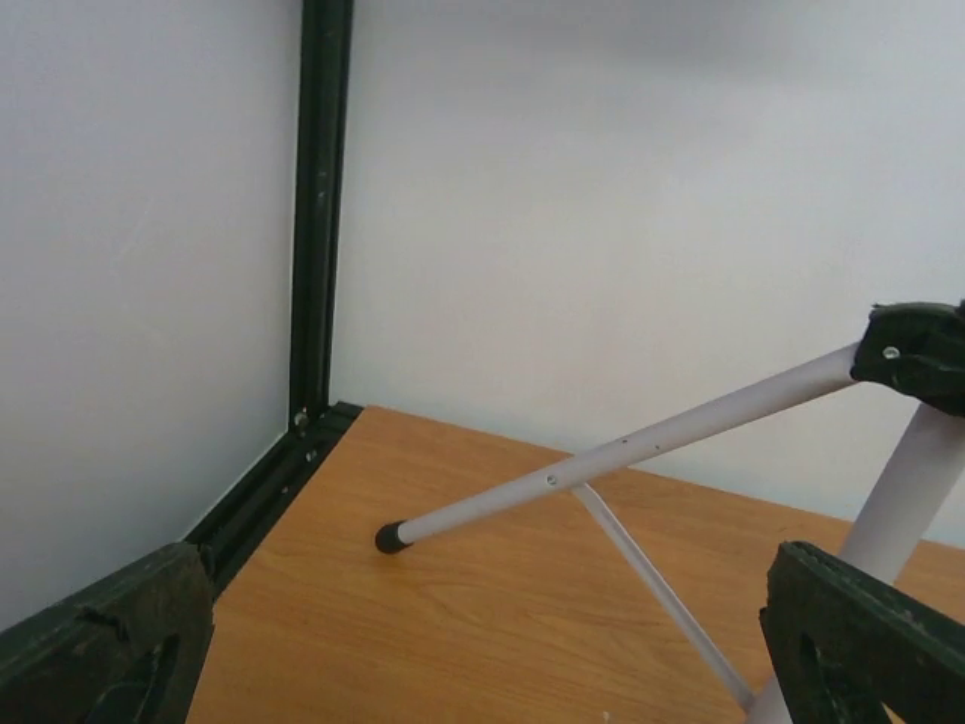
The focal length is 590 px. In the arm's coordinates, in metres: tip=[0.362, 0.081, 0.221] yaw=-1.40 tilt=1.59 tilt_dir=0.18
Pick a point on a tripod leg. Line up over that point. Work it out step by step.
Tripod leg: pixel (603, 460)
Where the gripper would land: below the image
Error right in the image ~ 0.067 m
Error up in the image ~ 0.157 m
Image right, in the arm's axes = (cos(yaw), sin(yaw)) = (cos(-1.40), sin(-1.40)) = (0.170, -0.985)
Image up, in the arm's axes = (-sin(yaw), cos(yaw)) = (0.985, 0.170)
Move = error right * image right + error up * image up = 0.067 * (0.170, -0.985) + 0.157 * (0.985, 0.170) = (0.166, -0.039) m
New position = tip + move = (0.362, 0.081) + (0.166, -0.039) = (0.528, 0.042) m
Distance to move = sqrt(0.166**2 + (-0.039)**2) = 0.171 m
Lined up before moving (within 0.02 m)? 0.171 >= 0.02, so no
